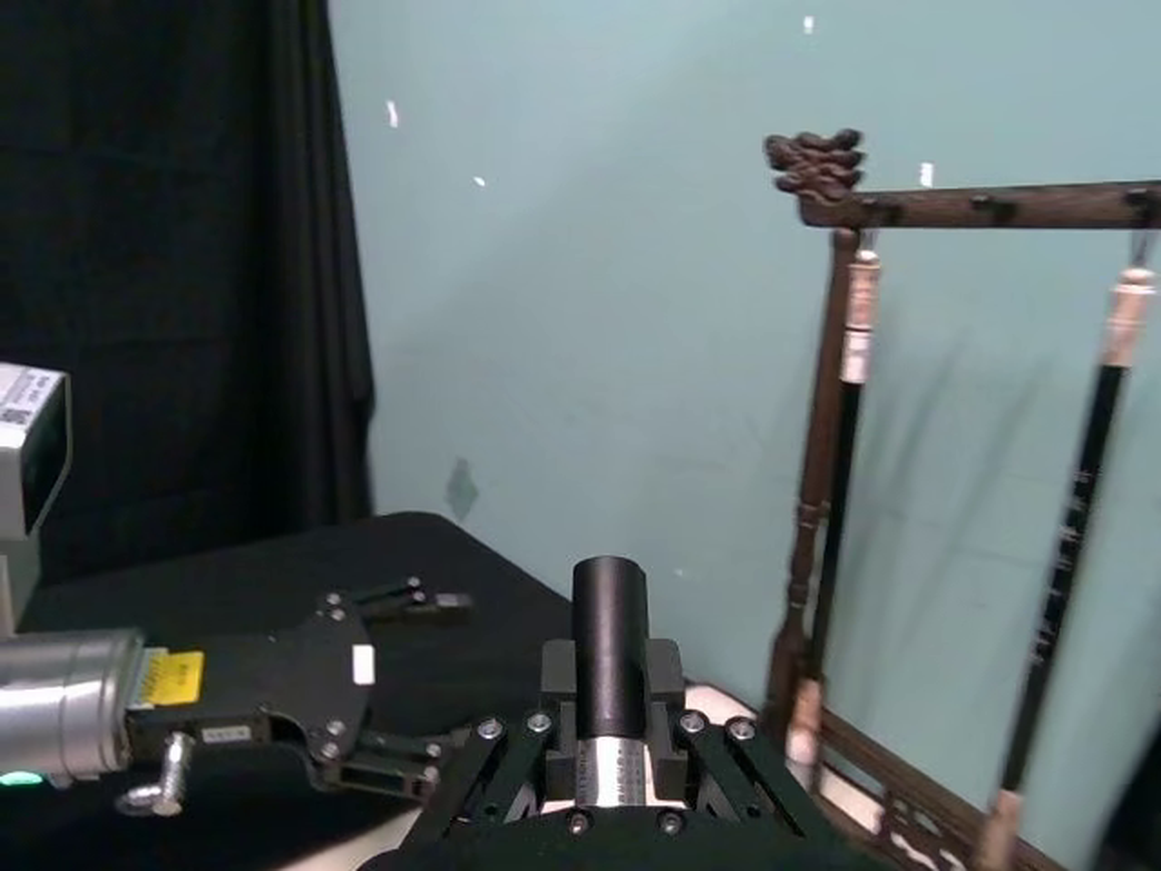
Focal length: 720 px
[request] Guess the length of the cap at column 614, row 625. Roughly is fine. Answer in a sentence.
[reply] Tip to tip, the cap at column 614, row 625 measures about 40 mm.
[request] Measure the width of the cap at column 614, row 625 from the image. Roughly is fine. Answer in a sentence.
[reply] Side to side, the width of the cap at column 614, row 625 is about 16 mm.
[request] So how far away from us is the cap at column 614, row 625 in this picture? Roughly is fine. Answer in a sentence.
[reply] Seen from the camera, the cap at column 614, row 625 lies at a depth of 162 mm.
